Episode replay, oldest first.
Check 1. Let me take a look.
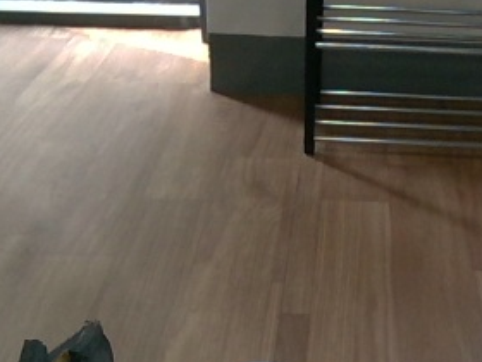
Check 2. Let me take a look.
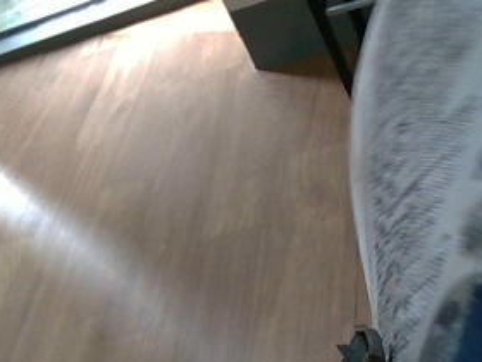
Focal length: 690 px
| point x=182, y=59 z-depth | 1.417 m. |
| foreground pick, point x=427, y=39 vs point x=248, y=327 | Point x=427, y=39. |
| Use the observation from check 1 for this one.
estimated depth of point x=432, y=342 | 0.763 m. |
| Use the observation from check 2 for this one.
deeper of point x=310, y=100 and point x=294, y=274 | Point x=310, y=100. |
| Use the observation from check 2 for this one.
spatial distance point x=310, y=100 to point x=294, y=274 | 0.366 m. |
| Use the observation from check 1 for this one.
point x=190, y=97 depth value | 1.361 m. |
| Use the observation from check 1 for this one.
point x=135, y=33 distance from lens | 1.692 m. |
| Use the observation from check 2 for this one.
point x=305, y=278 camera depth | 0.815 m. |
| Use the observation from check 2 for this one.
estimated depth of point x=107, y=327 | 0.913 m. |
